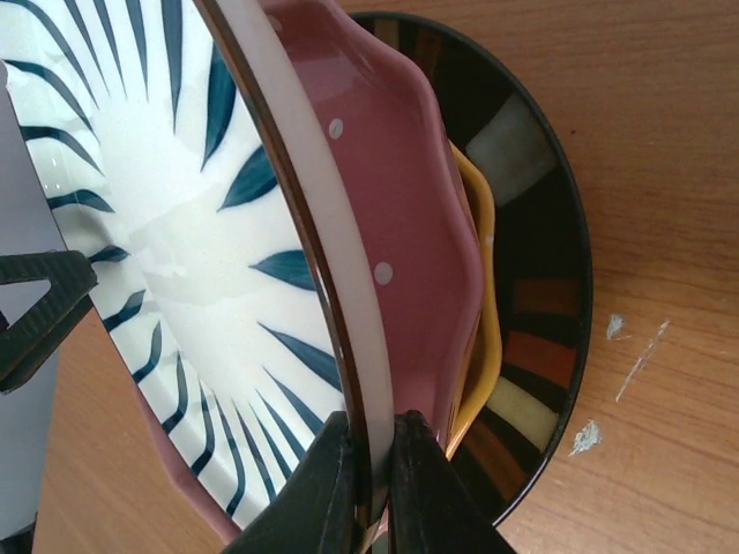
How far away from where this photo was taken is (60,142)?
0.567 ft

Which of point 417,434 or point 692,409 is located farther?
point 692,409

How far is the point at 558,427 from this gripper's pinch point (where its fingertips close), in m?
0.066

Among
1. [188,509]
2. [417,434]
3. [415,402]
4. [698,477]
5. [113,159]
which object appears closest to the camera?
[417,434]

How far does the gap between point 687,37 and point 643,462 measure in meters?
0.130

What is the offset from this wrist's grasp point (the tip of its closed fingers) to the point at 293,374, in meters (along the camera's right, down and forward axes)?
(-0.023, -0.004, 0.035)

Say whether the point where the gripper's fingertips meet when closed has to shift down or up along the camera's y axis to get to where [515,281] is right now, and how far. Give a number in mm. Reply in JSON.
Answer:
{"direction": "up", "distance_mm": 31}

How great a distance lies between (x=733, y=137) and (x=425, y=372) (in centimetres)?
11.2

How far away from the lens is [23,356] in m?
0.175

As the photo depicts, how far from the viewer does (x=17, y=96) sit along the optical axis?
0.164 m

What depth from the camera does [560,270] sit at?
0.132 meters

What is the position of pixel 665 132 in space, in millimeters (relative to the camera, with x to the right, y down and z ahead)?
(91, -44, 138)

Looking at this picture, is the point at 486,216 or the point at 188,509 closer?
the point at 486,216

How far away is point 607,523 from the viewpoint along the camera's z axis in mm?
143

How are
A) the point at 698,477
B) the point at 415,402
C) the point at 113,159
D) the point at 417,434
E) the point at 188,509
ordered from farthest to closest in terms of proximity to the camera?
the point at 188,509
the point at 113,159
the point at 698,477
the point at 415,402
the point at 417,434

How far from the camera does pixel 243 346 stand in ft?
0.478

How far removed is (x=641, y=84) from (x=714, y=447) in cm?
11.1

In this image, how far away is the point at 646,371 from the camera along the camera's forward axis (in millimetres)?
138

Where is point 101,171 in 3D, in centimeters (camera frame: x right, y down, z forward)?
(-10.0, -3.9, 16.7)

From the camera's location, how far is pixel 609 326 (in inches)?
5.71

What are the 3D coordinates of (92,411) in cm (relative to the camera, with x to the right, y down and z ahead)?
(-22.3, 11.0, 36.1)

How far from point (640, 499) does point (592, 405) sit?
0.098ft

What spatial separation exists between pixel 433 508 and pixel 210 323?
118 millimetres

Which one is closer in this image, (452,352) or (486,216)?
(452,352)

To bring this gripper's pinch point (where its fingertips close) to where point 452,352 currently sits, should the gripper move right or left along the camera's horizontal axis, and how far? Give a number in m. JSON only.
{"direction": "right", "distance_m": 0.019}

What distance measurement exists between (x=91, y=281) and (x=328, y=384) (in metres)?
0.124

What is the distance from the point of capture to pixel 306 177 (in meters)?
0.064
